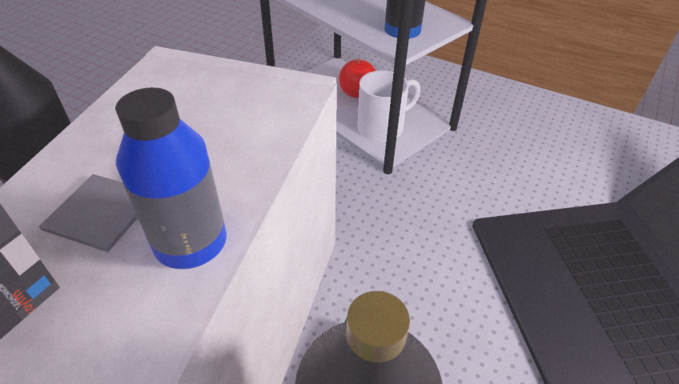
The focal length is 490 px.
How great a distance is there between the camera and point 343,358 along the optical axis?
9.84 inches

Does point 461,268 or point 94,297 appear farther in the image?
point 461,268

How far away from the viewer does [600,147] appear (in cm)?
80.5

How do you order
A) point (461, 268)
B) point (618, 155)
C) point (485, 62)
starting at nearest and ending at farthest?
1. point (461, 268)
2. point (618, 155)
3. point (485, 62)

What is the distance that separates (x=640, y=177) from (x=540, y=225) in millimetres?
219

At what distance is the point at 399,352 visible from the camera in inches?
9.36

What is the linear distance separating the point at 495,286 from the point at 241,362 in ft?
1.189

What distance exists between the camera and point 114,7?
255.3cm

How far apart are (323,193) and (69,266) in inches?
10.22

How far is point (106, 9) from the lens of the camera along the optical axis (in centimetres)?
253.9

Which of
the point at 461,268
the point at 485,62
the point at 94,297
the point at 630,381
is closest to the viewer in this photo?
the point at 94,297

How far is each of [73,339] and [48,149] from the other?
0.189m

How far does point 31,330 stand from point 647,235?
699 millimetres

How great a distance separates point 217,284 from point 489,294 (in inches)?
15.74

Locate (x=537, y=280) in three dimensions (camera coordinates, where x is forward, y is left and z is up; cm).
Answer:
(60.7, -24.6, -11.0)

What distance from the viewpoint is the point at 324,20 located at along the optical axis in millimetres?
700

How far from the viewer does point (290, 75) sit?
484 millimetres

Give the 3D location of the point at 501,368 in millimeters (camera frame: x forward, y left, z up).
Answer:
(540, -179, -195)

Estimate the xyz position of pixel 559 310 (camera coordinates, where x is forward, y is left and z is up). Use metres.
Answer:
(0.578, -0.260, -0.140)

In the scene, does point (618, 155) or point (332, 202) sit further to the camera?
point (618, 155)

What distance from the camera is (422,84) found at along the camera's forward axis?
3.043 feet

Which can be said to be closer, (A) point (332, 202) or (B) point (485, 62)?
(A) point (332, 202)

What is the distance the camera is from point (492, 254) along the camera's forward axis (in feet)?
2.082
